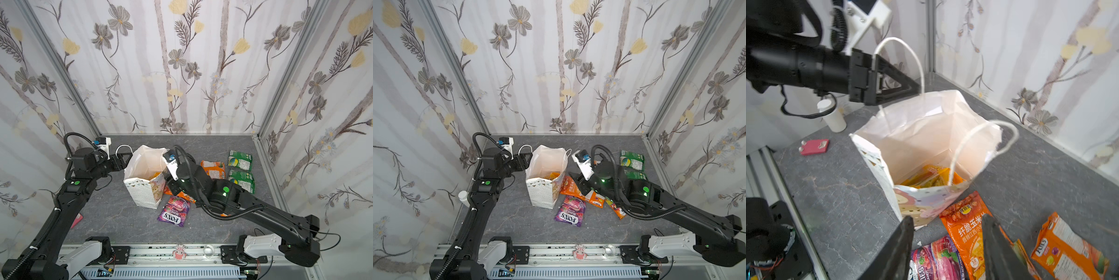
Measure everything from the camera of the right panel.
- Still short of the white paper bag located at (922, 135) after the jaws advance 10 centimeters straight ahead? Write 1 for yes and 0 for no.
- 1
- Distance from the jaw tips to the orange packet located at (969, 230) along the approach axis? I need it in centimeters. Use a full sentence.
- The approach depth from the fingertips to the orange packet located at (969, 230) is about 18.1 centimeters.
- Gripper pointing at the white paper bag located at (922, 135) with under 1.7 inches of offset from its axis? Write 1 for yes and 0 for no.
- 0
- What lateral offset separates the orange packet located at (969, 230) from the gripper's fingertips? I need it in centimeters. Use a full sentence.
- The left-right offset of the orange packet located at (969, 230) with respect to the end effector is 5.7 centimeters to the right.
